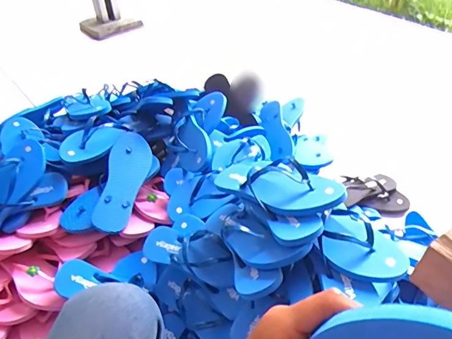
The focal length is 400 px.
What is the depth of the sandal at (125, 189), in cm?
86.2
